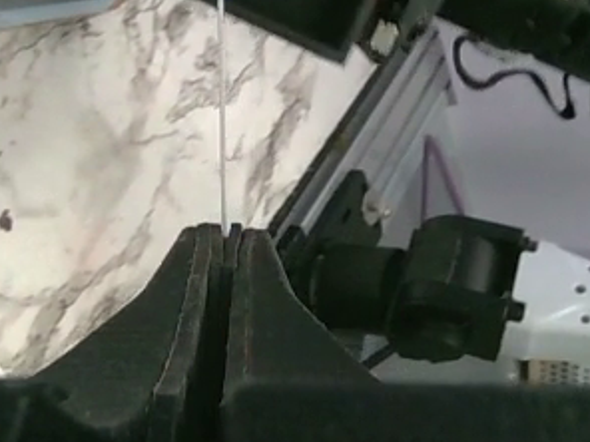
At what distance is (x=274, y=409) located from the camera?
33 millimetres

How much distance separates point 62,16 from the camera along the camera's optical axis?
0.363 m

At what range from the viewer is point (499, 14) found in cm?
26.6

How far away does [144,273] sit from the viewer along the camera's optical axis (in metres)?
0.425

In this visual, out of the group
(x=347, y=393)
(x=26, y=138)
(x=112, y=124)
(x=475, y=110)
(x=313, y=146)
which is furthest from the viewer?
(x=475, y=110)

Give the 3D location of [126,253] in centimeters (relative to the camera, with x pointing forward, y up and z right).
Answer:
(41.3, -1.7, -8.9)

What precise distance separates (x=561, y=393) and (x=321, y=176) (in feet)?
1.800

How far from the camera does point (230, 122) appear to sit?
48.4cm

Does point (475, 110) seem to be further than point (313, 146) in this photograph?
Yes

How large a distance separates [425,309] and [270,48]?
19.7cm

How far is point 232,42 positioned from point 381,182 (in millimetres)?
232

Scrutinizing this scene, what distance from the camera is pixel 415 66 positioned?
720mm

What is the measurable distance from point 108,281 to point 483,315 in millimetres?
220

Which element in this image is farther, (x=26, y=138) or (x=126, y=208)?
(x=126, y=208)

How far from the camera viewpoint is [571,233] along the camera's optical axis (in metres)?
0.840

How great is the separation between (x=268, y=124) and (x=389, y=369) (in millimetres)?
237

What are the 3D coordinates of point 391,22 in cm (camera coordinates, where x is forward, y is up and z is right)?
(25.1, 6.5, 3.1)

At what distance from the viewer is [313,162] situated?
1.888 ft

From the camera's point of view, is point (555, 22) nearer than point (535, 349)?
Yes

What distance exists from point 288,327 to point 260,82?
1.410 feet

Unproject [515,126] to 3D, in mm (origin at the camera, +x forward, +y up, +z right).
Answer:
(781, 95, 219)

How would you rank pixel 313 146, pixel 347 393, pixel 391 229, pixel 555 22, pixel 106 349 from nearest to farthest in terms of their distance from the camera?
pixel 347 393, pixel 106 349, pixel 555 22, pixel 313 146, pixel 391 229

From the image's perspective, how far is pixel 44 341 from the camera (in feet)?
1.208
